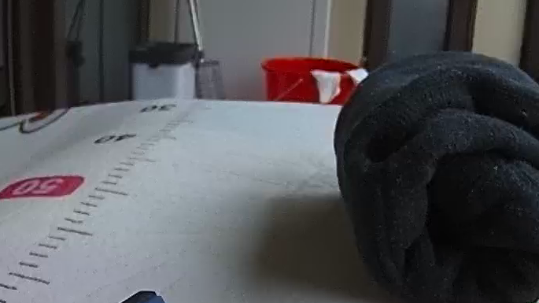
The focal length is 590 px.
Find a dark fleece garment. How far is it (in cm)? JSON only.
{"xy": [470, 183], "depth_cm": 22.2}
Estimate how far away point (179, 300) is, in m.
0.225
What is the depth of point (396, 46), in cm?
231.1
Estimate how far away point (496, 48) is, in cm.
230.6
